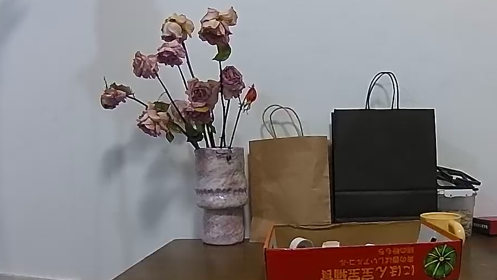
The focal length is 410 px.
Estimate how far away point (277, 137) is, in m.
1.10
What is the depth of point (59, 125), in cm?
112.2
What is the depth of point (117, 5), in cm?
108.3
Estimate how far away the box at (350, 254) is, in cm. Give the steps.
Physical span ≈ 33.1 cm
Endpoints: (265, 258), (462, 250)
Span in pixels = sqrt((462 - 265)^2 + (258 - 250)^2) = 197 px
Distance = focal length * physical span / span in pixels = 410 * 33.1 / 197 = 68.9 cm
